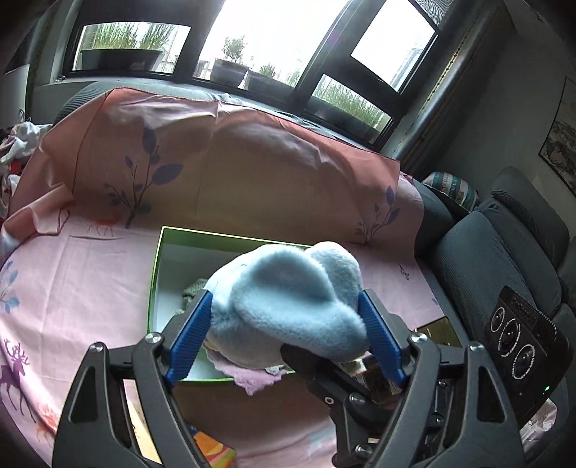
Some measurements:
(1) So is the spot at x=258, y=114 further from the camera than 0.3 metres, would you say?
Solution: yep
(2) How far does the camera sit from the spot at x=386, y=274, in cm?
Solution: 55.7 centimetres
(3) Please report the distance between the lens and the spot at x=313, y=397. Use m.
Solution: 0.254 metres
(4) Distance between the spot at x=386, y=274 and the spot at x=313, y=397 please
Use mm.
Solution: 402 millimetres
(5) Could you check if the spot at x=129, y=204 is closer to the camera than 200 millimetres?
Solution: nope
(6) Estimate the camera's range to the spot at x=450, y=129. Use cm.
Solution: 96.9 centimetres
